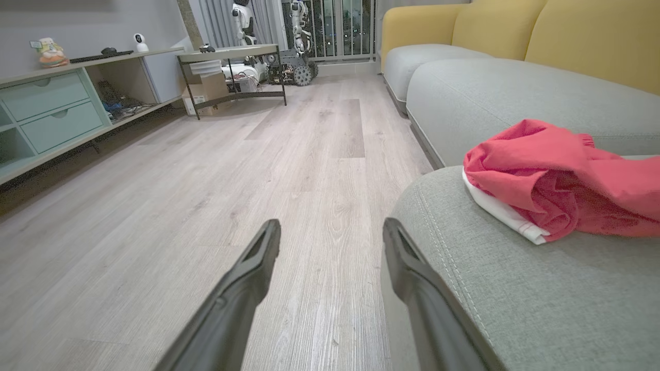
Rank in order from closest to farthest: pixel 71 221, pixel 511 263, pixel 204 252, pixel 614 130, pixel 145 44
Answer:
pixel 511 263
pixel 614 130
pixel 204 252
pixel 71 221
pixel 145 44

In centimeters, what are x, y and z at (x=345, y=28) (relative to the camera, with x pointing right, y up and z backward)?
(22.2, 219.5, -357.4)

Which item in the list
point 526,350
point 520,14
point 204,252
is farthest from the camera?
point 520,14

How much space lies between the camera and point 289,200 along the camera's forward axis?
1006 millimetres

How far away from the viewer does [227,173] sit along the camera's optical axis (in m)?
1.248

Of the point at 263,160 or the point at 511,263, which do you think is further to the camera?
the point at 263,160

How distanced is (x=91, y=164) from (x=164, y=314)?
1409 mm

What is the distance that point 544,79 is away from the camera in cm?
83.6

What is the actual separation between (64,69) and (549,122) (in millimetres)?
1943

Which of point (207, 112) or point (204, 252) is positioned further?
point (207, 112)

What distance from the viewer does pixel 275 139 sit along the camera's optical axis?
160.2 centimetres

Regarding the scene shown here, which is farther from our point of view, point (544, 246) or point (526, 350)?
point (544, 246)

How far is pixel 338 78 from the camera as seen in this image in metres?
3.369

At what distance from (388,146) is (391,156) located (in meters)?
0.125

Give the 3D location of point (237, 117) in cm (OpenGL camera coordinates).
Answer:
(-74.8, 55.9, -209.9)

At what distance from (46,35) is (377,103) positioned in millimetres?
2218

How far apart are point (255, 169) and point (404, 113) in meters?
1.152

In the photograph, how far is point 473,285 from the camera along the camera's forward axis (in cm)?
24.0

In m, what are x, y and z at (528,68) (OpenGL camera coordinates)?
(0.804, 0.475, -1.021)

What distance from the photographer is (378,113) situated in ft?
6.202

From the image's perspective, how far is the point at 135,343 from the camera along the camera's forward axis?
1.843 feet

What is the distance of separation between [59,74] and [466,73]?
6.223ft

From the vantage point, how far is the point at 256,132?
1735 millimetres
